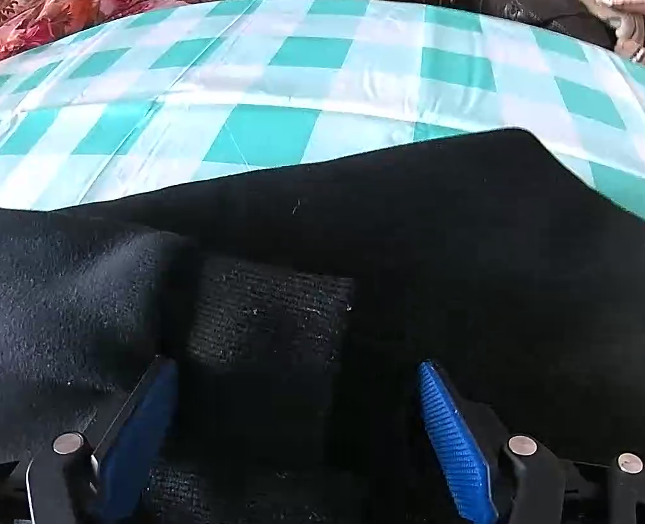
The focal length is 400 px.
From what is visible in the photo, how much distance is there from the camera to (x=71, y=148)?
0.235m

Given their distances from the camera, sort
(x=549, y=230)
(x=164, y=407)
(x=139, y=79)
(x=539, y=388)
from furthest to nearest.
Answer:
(x=139, y=79), (x=549, y=230), (x=539, y=388), (x=164, y=407)

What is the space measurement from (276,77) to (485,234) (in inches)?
7.59

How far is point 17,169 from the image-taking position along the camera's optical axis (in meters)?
0.232

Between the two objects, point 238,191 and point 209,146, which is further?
point 209,146

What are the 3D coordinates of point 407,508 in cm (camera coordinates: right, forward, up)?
(2.5, 9.7, -7.1)

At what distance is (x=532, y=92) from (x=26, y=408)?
34.3cm

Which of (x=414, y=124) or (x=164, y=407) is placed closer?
(x=164, y=407)

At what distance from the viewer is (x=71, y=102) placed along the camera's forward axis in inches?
10.91

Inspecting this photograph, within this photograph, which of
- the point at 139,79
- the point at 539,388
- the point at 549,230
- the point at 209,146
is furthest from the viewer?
the point at 139,79

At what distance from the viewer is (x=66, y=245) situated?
0.119m

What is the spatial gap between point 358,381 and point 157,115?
0.745 feet

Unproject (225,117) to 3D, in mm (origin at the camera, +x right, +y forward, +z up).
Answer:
(-61, 235, 92)

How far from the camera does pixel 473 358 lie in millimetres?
118

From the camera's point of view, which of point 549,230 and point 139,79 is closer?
point 549,230

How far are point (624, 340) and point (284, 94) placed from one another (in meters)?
0.236

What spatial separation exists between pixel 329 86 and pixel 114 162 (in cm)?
14.9

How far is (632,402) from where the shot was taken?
0.103 metres

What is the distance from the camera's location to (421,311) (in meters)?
0.125

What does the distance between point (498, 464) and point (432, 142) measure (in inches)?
5.11

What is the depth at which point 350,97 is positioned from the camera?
0.785 feet

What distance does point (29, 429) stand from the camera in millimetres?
95

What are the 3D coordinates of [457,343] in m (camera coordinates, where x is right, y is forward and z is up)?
(0.043, 0.120, -0.026)
